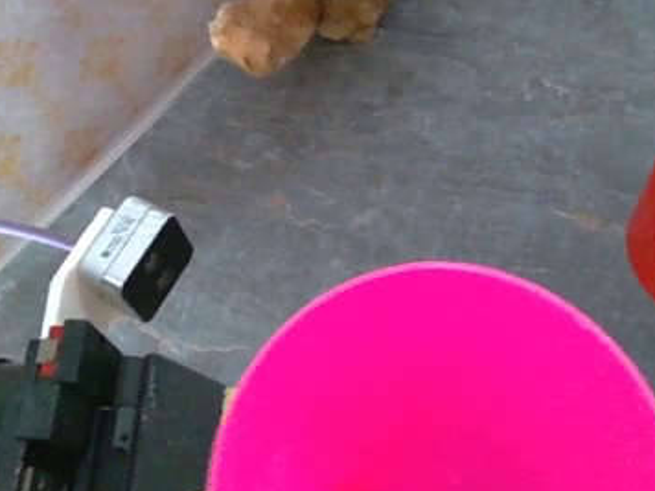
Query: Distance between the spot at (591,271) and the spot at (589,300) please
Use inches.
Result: Straight line: 0.9 in.
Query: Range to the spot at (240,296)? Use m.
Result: Depth: 0.570 m.
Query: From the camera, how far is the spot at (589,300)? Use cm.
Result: The depth is 50.8 cm.
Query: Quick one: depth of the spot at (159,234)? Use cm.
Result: The depth is 29.7 cm.
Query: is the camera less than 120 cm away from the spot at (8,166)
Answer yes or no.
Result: Yes
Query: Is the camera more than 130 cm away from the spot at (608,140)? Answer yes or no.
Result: No
